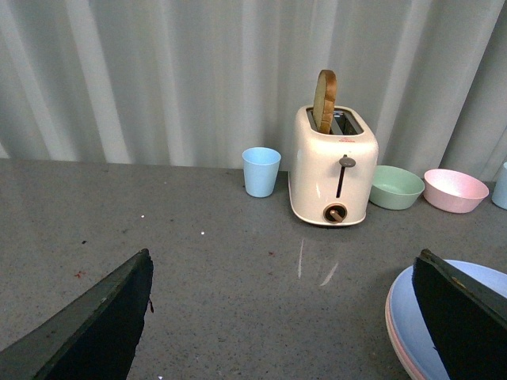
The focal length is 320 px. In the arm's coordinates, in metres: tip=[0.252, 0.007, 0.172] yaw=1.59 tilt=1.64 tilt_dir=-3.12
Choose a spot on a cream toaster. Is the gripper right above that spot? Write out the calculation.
Cream toaster: pixel (331, 170)
Spot straight below the gripper: below the image
Error right in the image ≈ 0.117 m
Error up in the image ≈ 0.387 m
Image right, in the arm's axes = (cos(yaw), sin(yaw)) = (cos(1.59), sin(1.59)) = (-0.019, 1.000)
Image up, in the arm's axes = (-sin(yaw), cos(yaw)) = (-1.000, -0.019)
Move = error right × image right + error up × image up = 0.117 × (-0.019, 1.000) + 0.387 × (-1.000, -0.019) = (-0.389, 0.110) m
Target = tip + move = (0.252, 0.007) + (-0.389, 0.110) = (-0.137, 0.117) m
Length of the move = √((-0.389)² + 0.110²) = 0.404 m
Lined up (within 0.02 m)? 0.404 ≥ 0.02, so no
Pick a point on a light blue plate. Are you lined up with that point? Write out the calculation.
Light blue plate: pixel (402, 292)
Spot straight below the gripper: below the image
Error right in the image ≈ 0.195 m
Error up in the image ≈ 0.236 m
Image right, in the arm's axes = (cos(yaw), sin(yaw)) = (cos(1.59), sin(1.59)) = (-0.019, 1.000)
Image up, in the arm's axes = (-sin(yaw), cos(yaw)) = (-1.000, -0.019)
Move = error right × image right + error up × image up = 0.195 × (-0.019, 1.000) + 0.236 × (-1.000, -0.019) = (-0.240, 0.191) m
Target = tip + move = (0.252, 0.007) + (-0.240, 0.191) = (0.012, 0.198) m
Length of the move = √((-0.240)² + 0.191²) = 0.307 m
Lined up (within 0.02 m)? 0.307 ≥ 0.02, so no
